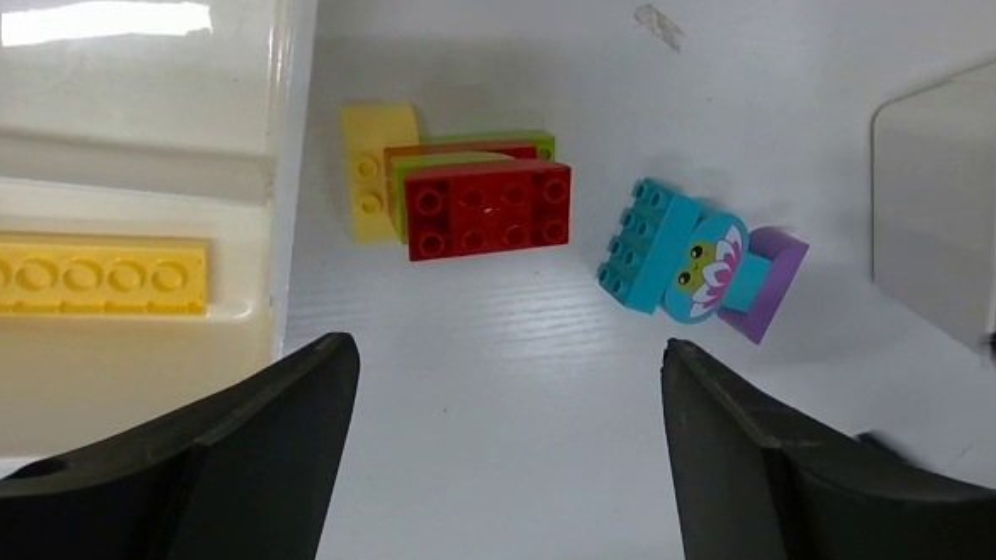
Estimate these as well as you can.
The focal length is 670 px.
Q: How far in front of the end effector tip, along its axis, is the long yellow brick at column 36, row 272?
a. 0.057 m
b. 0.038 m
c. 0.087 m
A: c
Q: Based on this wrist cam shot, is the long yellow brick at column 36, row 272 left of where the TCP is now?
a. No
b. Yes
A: b
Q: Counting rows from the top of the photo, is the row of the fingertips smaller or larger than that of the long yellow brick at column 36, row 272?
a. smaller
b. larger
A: b
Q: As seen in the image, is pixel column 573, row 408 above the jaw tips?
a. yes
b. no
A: b
